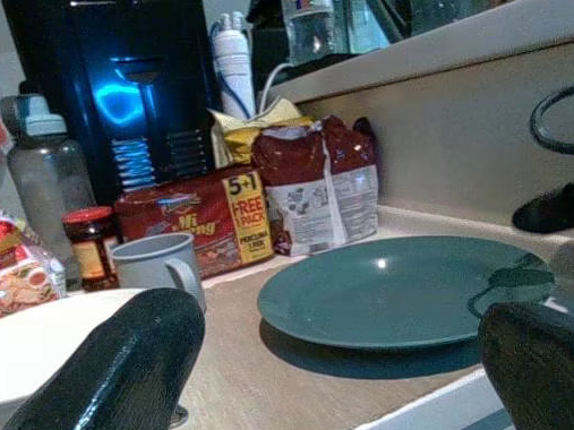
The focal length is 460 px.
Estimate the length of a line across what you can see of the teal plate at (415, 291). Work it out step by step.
Physical size ≈ 23.1 cm
Opposite edges: (258, 306), (552, 279)
Size in the image = √((552 − 258)² + (306 − 279)²) = 295 px
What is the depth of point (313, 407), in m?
0.299
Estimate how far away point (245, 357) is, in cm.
37.1
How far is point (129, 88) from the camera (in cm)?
67.7
